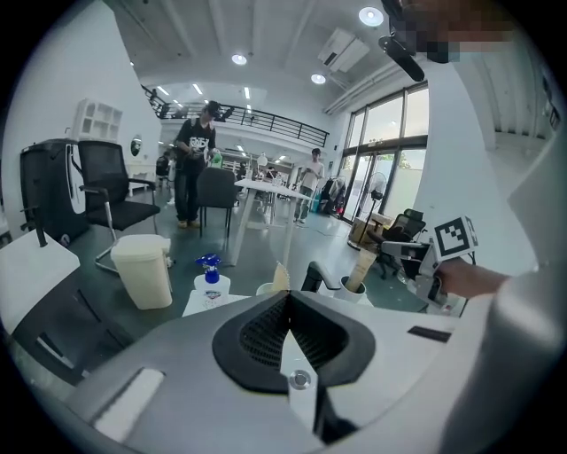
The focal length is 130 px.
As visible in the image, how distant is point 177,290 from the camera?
2.328 feet

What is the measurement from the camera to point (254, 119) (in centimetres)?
466.3

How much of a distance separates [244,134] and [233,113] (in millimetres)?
1291

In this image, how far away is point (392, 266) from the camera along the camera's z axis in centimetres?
163.1

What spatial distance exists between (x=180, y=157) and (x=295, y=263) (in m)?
1.81

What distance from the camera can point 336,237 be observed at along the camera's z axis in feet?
8.70

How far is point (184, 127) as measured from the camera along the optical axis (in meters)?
1.10

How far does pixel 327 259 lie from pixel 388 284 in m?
0.86

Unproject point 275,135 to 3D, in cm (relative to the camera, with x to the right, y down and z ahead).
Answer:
(-38.3, -357.8, 477.2)

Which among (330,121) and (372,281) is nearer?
(372,281)

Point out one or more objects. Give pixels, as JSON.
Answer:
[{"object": "cup", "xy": [353, 290]}]

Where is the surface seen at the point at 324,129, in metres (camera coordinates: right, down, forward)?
(1.775, -4.356, 5.217)

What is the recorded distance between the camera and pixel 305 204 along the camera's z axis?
3.03 m

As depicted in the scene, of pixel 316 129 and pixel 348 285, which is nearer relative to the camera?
pixel 348 285

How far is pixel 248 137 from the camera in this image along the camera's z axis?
185.26 inches

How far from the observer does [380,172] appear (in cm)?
299.1

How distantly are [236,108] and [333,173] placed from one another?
496.5 cm

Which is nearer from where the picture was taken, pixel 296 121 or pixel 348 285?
pixel 348 285
